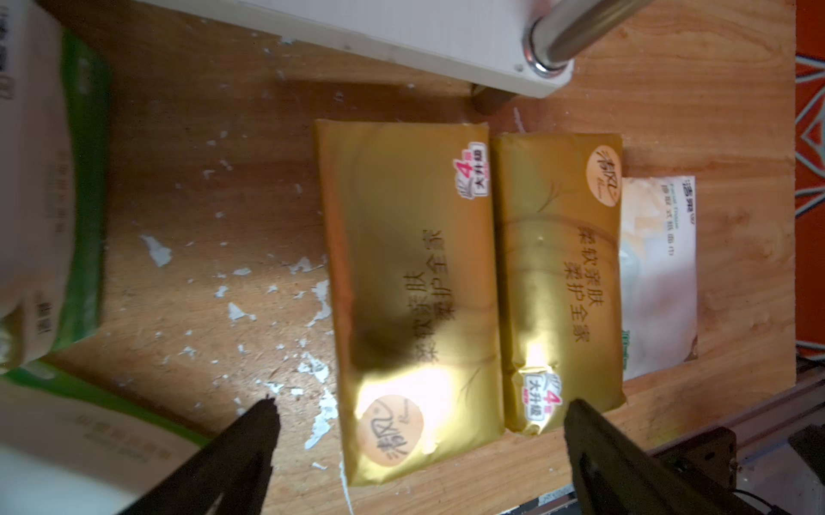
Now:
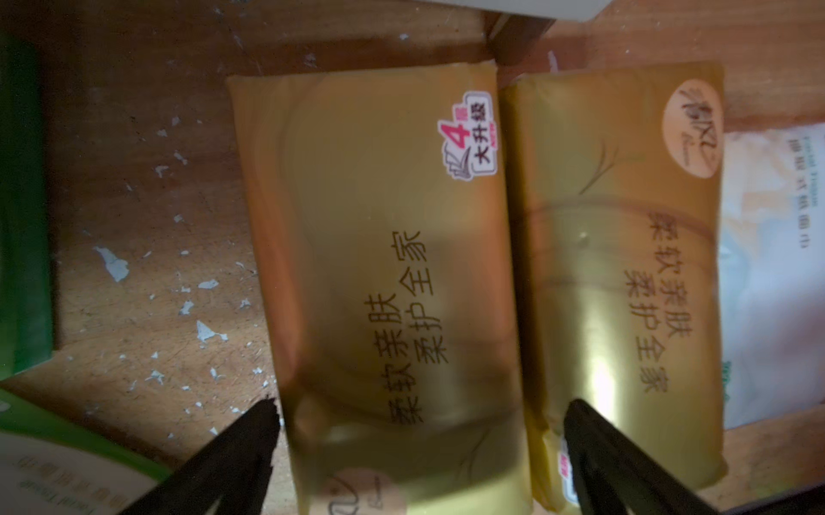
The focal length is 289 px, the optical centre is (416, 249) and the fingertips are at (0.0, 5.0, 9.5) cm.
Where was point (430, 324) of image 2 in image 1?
[445, 293]
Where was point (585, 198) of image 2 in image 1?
[540, 215]
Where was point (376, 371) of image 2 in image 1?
[408, 324]
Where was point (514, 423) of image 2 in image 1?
[495, 365]
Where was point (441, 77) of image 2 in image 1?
[456, 132]
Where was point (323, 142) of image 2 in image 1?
[378, 169]
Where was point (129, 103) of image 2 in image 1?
[184, 116]
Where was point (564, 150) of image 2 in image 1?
[528, 184]
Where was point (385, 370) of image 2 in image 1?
[414, 323]
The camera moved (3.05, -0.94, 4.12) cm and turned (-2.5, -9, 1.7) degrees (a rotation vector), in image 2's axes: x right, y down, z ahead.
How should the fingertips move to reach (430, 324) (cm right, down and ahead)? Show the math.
In image 1: (445, 293)
Lens distortion: small
Without the rotation = (445, 293) rotated by (2.5, 9, -1.7) degrees = (493, 280)
Disparity in x = 493 - 430 = 63 px
Pixels from centre = 493 - 416 = 77 px
Depth = (focal length × move right - pixels from centre × move ahead) / disparity = (289 × 3.05 - 77 × 4.12) / 63 = (881.45 - 317.24) / 63 = 564.21 / 63 = 9.0 cm
Right of the camera = (x - centre x) × depth / focal length = (430 - 416) × 9.0 / 289 = 0.4 cm
Down from the camera = (y - centre y) × depth / focal length = (324 - 249) × 9.0 / 289 = 2.3 cm
From the fingertips = (right, down, depth) - fingertips = (0.4, 2.3, 9.0) - (0.0, 5.0, 9.5) = (0.4, -2.7, -0.5) cm
Is that point where the fingertips would close? no
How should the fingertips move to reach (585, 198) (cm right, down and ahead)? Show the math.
In image 1: (540, 215)
Lens distortion: small
Without the rotation = (540, 215) rotated by (2.5, 9, -1.7) degrees = (598, 194)
Disparity in x = 598 - 585 = 13 px
Pixels from centre = 598 - 416 = 182 px
Depth = (focal length × move right - pixels from centre × move ahead) / disparity = (289 × 3.05 - 182 × 4.12) / 13 = (881.45 - 749.84) / 13 = 131.61 / 13 = 10.1 cm
Right of the camera ≈ 5.9 cm
Down from the camera ≈ -1.6 cm
From the fingertips = (right, down, depth) - fingertips = (5.9, -1.6, 10.1) - (0.0, 5.0, 9.5) = (5.9, -6.6, 0.6) cm
Is that point where the fingertips would close? no
